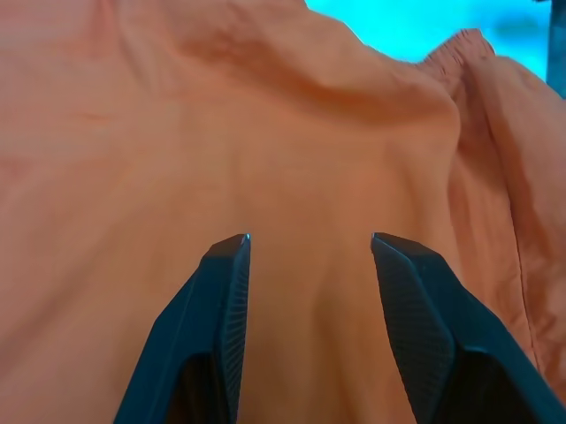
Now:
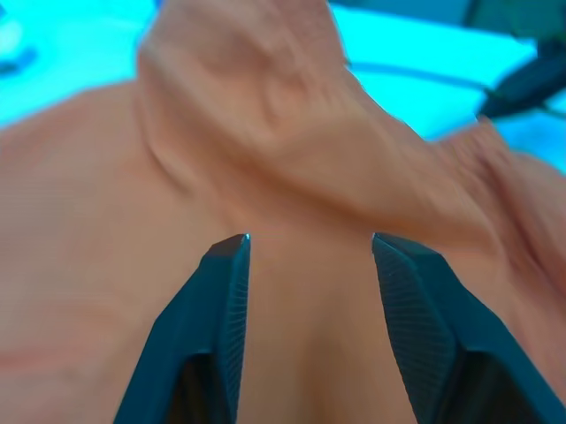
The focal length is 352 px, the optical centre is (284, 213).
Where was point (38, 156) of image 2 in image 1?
out of view
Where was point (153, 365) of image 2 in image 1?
on the gripper
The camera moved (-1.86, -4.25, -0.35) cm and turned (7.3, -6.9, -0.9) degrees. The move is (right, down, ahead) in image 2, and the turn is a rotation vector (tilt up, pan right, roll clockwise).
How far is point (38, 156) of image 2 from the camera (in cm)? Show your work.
In image 1: out of view, so can't triangulate
Depth by eye ≈ 20.4 cm
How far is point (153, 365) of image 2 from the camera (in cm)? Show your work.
In image 1: it moves with the camera, so can't triangulate
Depth by eye ≈ 6.0 cm
